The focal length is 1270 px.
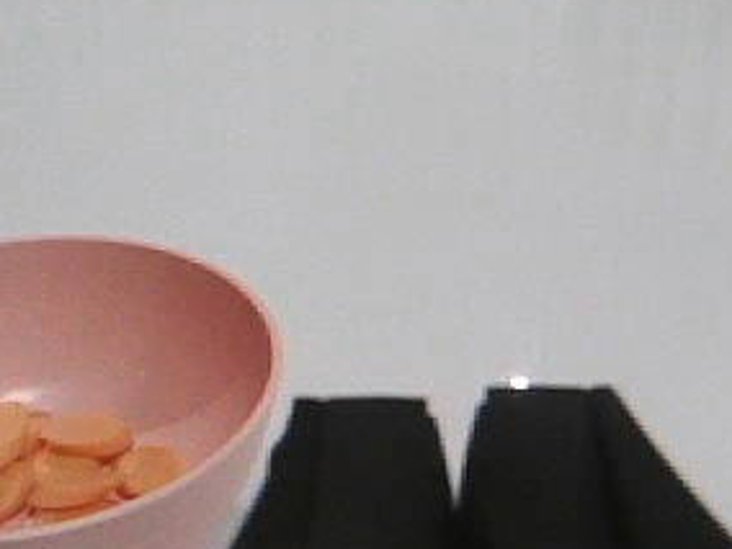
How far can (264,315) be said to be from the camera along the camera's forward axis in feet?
1.232

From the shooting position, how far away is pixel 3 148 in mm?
592

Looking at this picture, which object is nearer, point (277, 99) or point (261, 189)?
point (261, 189)

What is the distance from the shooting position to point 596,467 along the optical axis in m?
0.109

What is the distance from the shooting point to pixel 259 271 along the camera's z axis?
510 mm

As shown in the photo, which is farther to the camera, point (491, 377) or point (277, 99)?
point (277, 99)

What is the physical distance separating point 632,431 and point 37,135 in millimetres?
530

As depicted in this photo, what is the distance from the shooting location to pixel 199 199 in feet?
1.833

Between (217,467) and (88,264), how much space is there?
11.5cm

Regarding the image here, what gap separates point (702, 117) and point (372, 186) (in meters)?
0.204

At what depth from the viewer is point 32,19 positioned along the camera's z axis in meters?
0.740

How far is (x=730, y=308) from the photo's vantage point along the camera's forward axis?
507mm

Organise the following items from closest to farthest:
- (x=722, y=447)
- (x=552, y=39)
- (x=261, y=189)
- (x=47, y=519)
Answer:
(x=47, y=519) < (x=722, y=447) < (x=261, y=189) < (x=552, y=39)

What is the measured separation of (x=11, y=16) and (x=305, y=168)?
0.823 feet

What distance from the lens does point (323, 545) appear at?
0.323ft

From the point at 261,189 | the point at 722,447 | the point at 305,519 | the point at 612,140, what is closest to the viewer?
the point at 305,519

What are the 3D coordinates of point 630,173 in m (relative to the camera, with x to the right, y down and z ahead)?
(0.128, -0.048, 0.606)

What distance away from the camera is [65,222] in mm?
536

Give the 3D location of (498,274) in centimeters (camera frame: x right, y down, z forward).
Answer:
(5.4, 0.0, 51.9)

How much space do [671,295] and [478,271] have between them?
79 millimetres

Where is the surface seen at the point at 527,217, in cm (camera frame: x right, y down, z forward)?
(7.2, -2.5, 56.2)

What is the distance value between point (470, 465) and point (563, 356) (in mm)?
363

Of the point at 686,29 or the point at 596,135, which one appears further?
the point at 686,29
